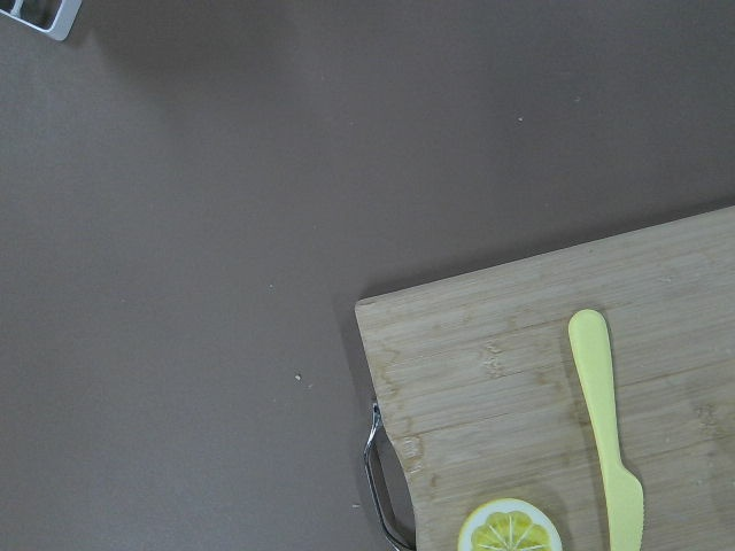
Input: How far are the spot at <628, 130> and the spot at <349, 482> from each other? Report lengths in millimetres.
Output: 275 mm
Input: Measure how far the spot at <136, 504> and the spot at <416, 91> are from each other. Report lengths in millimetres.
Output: 314 mm
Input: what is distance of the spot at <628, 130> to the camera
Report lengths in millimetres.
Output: 318 mm
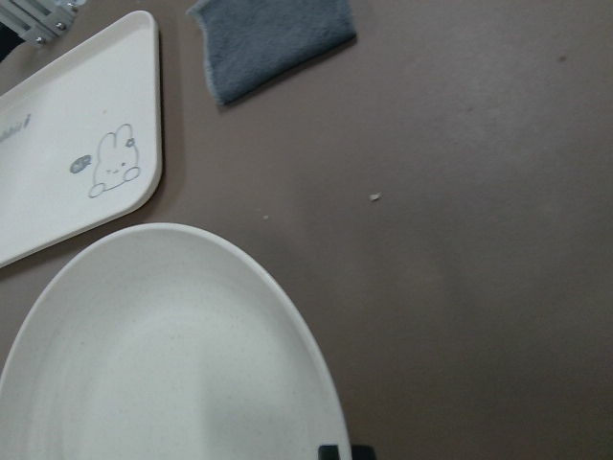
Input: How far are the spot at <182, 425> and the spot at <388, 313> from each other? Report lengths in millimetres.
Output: 119 mm
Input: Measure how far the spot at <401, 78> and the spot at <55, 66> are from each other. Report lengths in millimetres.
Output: 394 mm
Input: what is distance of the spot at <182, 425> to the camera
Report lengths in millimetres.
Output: 214 mm
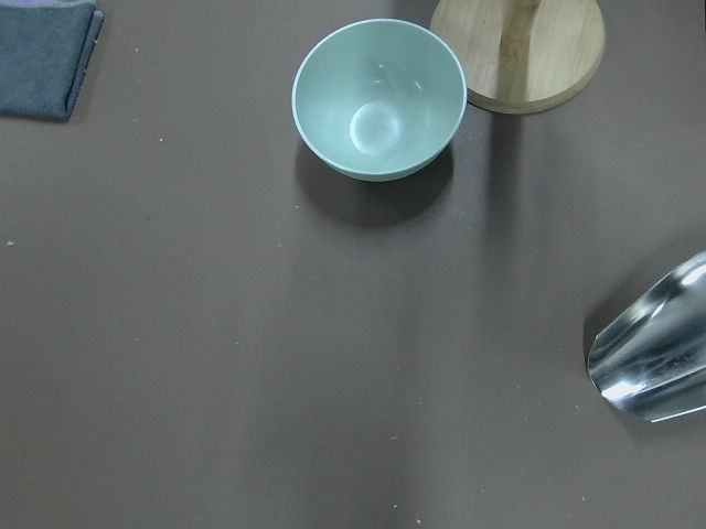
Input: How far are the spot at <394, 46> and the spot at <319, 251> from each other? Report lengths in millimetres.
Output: 180 mm
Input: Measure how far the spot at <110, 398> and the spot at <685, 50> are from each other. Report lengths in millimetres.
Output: 562 mm
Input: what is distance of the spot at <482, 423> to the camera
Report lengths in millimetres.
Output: 378 mm
